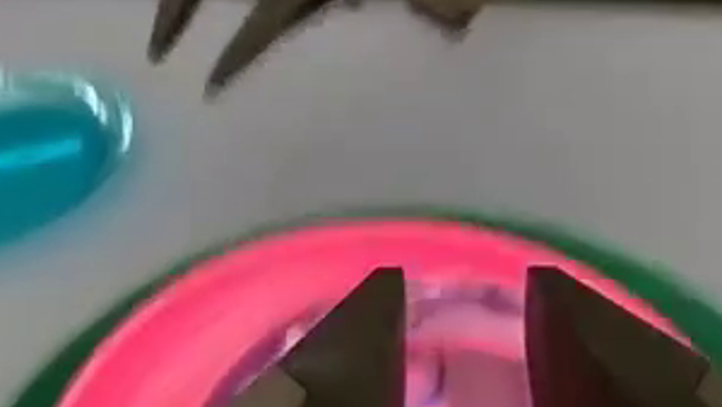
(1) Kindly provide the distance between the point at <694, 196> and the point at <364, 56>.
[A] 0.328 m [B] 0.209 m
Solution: B
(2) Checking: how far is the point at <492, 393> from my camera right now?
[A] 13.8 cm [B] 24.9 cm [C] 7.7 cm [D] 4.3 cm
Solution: B
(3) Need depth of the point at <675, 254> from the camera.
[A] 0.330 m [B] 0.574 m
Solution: A
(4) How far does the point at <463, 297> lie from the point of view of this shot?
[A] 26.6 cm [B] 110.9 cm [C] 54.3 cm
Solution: A
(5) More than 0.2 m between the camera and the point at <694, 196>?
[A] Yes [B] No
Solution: A
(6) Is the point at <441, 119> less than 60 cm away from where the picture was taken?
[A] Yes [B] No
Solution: A
